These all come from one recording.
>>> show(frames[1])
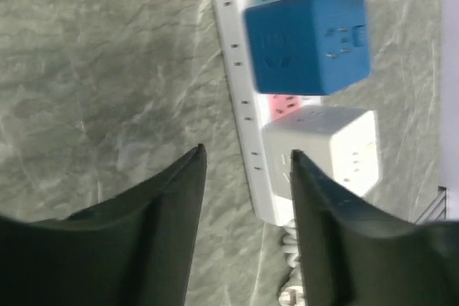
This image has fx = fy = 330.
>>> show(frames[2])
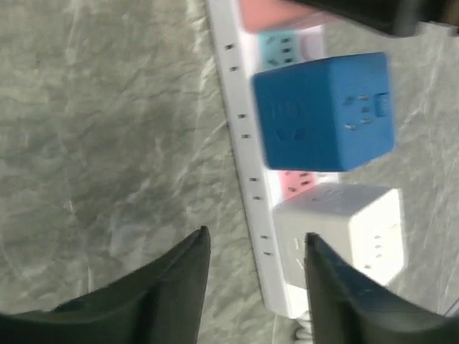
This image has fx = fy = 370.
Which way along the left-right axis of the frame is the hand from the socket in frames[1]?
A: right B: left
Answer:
B: left
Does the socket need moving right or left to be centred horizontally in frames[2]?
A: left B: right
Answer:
A: left
